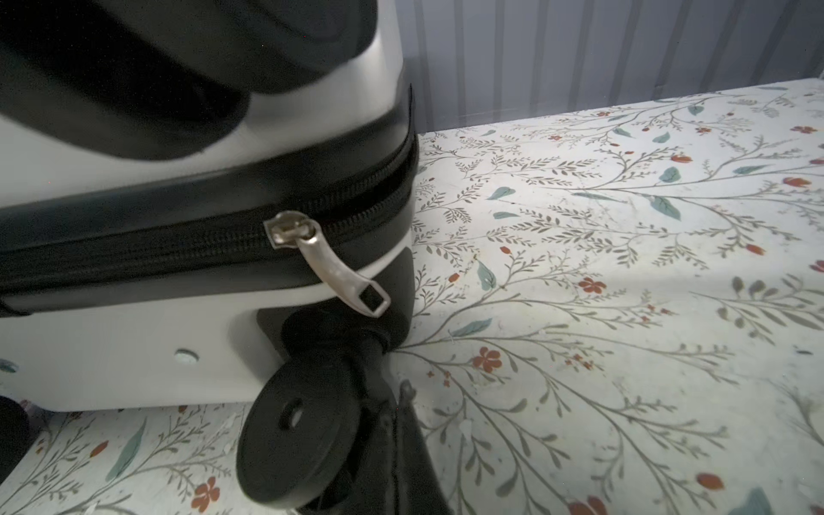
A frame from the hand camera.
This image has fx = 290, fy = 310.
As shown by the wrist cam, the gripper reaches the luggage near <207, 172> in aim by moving up.
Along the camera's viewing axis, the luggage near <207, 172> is 8 centimetres out.
